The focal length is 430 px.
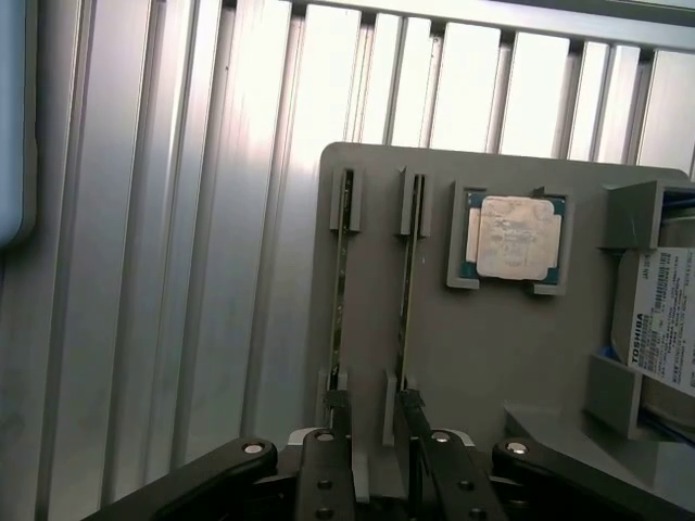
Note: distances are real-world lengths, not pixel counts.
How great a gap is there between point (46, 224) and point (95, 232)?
0.029 meters

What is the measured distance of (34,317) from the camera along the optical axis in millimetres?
247

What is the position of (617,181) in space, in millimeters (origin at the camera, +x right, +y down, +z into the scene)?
(152, -47, 238)

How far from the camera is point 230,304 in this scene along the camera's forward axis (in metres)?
0.247

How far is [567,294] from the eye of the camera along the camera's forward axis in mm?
238

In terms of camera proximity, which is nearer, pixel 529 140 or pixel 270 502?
pixel 270 502

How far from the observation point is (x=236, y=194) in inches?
9.62

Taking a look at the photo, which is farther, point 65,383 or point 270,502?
point 65,383

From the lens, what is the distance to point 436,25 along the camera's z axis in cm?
24.2

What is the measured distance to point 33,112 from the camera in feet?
0.736

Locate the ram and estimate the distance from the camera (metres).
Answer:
(406, 292), 0.232 metres

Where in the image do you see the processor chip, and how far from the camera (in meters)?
(519,237), 0.224 meters

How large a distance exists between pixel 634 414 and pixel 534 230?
3.98 inches

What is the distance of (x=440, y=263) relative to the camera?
9.35 inches

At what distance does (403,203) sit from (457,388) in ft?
0.356

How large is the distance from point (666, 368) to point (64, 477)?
328 millimetres

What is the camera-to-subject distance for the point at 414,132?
0.796 feet

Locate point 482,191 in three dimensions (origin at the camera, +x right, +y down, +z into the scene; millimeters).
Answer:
(73, -40, 228)

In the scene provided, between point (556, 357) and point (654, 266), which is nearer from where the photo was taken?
point (654, 266)
